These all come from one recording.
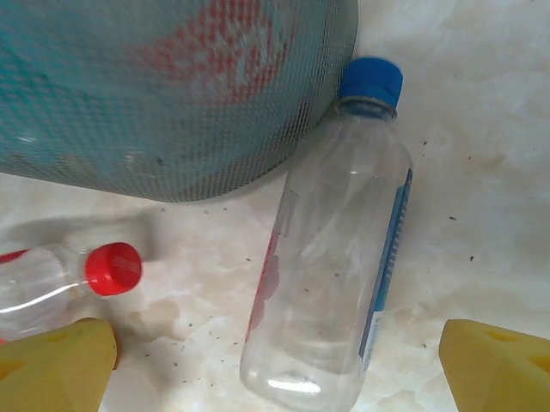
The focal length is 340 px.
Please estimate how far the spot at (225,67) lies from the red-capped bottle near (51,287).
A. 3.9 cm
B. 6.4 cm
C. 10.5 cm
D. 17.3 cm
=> D. 17.3 cm
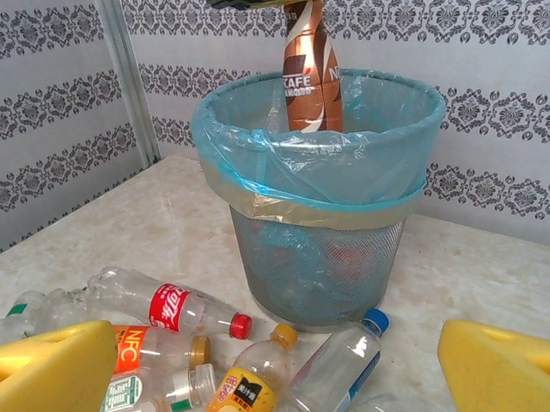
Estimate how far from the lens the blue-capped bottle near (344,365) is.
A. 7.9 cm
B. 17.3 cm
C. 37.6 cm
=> C. 37.6 cm
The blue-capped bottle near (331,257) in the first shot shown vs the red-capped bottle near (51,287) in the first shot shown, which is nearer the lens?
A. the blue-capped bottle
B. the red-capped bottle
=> A. the blue-capped bottle
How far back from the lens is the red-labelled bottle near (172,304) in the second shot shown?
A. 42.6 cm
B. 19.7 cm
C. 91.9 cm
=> A. 42.6 cm
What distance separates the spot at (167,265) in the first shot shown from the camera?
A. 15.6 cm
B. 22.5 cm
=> B. 22.5 cm
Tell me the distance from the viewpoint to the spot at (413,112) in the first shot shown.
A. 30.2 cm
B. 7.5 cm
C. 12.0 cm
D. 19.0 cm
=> D. 19.0 cm
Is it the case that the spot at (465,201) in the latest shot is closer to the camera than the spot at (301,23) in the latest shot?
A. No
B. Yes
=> A. No
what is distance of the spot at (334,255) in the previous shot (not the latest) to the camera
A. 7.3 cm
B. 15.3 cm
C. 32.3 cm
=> B. 15.3 cm
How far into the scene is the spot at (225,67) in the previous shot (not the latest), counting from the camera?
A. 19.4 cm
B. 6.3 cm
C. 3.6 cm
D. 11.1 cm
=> D. 11.1 cm
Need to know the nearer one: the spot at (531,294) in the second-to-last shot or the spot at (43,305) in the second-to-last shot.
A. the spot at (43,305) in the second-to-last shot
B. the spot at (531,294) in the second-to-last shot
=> B. the spot at (531,294) in the second-to-last shot
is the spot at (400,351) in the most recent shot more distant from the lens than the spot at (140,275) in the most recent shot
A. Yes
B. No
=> B. No
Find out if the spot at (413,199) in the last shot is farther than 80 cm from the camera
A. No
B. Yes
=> A. No
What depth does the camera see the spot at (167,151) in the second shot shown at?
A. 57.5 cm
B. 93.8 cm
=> B. 93.8 cm
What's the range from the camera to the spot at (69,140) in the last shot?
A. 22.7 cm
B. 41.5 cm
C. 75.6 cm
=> C. 75.6 cm
